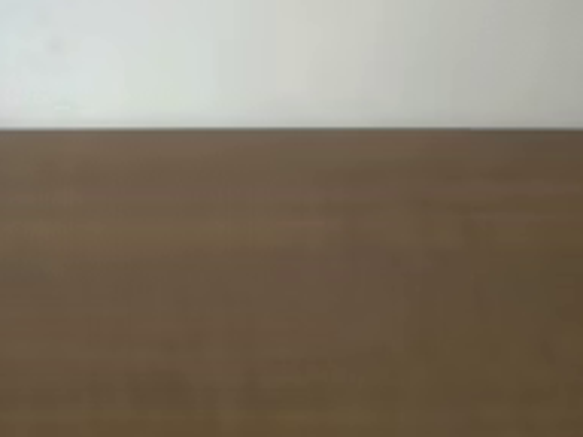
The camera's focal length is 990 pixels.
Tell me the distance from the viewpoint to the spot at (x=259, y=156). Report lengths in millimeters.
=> 607 mm
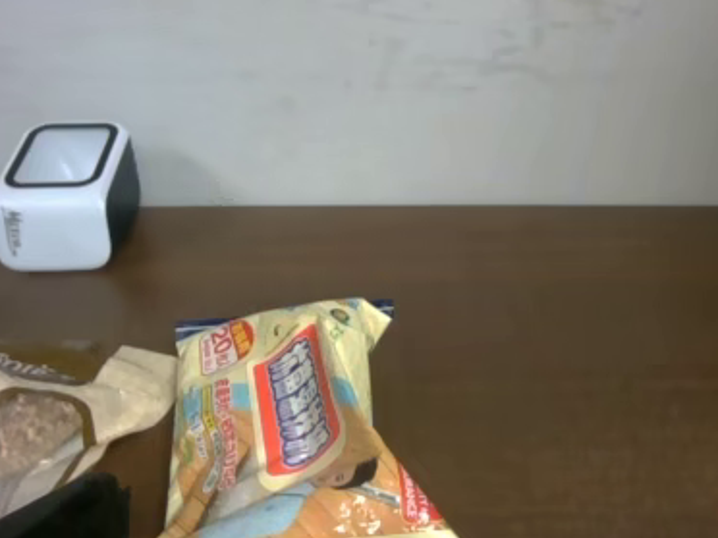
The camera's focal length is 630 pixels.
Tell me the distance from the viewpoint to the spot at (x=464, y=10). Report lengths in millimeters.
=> 547 mm
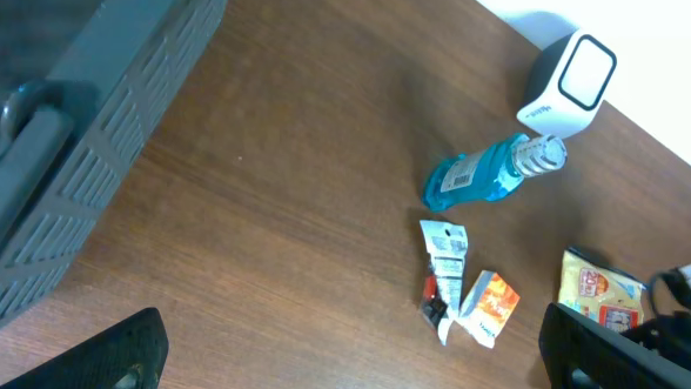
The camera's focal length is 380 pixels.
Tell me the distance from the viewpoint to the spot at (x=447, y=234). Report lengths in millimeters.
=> 451 mm
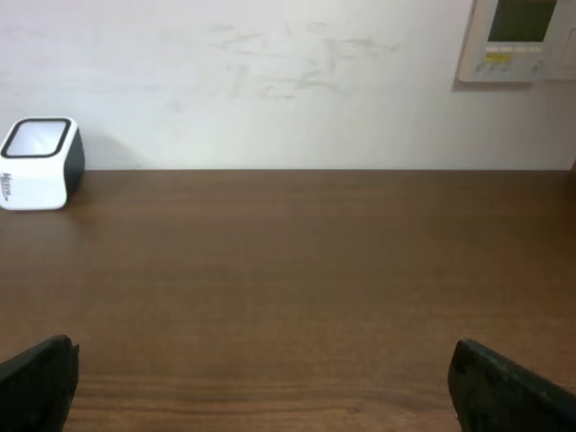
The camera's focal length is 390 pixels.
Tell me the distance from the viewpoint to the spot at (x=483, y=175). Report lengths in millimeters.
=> 667 mm
